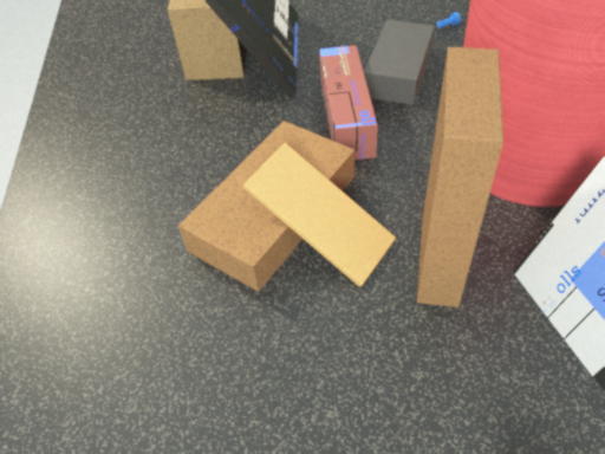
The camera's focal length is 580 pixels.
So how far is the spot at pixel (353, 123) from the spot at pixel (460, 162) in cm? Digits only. 18.3
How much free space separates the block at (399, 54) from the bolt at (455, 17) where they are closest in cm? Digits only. 3.4
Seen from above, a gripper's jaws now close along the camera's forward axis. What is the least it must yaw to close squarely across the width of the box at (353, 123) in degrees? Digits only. 85
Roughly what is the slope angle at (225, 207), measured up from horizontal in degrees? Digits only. 0
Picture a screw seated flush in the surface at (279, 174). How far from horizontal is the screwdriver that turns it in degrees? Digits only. 62
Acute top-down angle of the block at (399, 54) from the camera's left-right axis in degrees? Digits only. 72
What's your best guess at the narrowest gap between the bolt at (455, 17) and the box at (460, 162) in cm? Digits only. 25.7
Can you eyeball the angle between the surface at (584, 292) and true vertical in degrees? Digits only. 22
